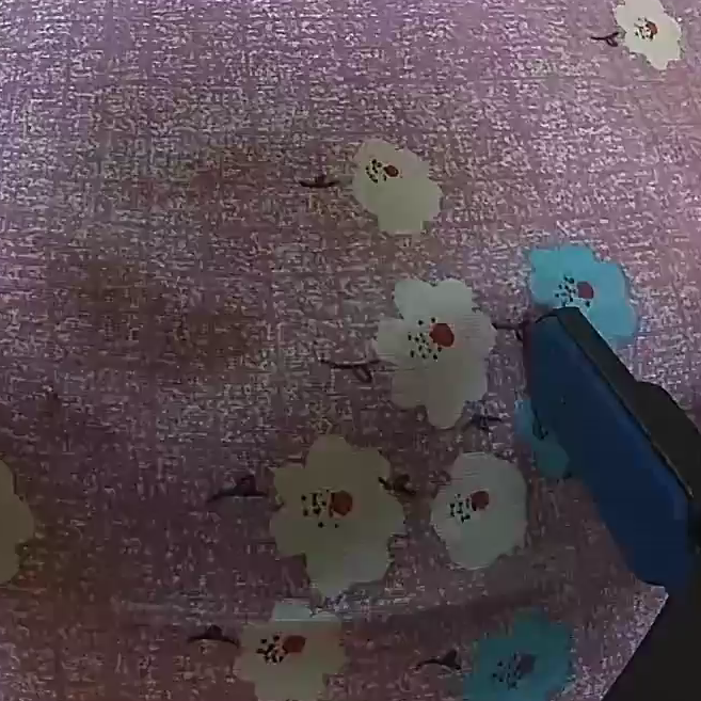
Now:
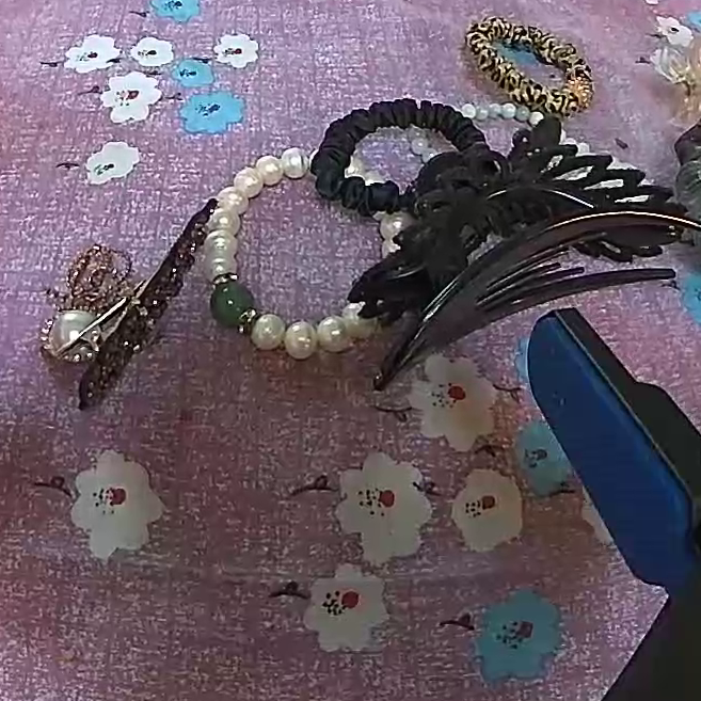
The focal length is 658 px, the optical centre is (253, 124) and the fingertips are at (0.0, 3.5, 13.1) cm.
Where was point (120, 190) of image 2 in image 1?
out of view
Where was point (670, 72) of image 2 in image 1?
out of view
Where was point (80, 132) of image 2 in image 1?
out of view
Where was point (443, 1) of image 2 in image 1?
out of view
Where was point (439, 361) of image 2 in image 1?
[415, 286]
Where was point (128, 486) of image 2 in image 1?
out of view
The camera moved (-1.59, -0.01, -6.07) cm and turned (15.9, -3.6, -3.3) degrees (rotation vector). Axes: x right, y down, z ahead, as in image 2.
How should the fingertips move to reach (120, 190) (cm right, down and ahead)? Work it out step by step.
Same point in image 1: out of view, so can't triangulate
Estimated depth ~ 21.2 cm
Right of the camera = (x - centre x) * depth / focal length = (120 - 253) * 21.2 / 658 = -4.3 cm
Down from the camera = (y - centre y) * depth / focal length = (190 - 124) * 21.2 / 658 = 2.1 cm
Offset = (right, down, depth) - fingertips = (-4.3, 2.1, 21.2) - (0.0, 3.5, 13.1) = (-4.3, -1.4, 8.1) cm
If I closed now, would that point be between the fingertips? no
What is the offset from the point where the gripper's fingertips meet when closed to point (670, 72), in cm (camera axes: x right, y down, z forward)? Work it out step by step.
Same point in image 1: out of view, so can't triangulate
Estimated depth ~ 26.2 cm
Right of the camera ~ 19.5 cm
Down from the camera ~ -2.4 cm
Offset = (right, down, depth) - fingertips = (19.5, -2.4, 26.2) - (0.0, 3.5, 13.1) = (19.5, -5.9, 13.1) cm
If I closed now, would that point be between the fingertips? no
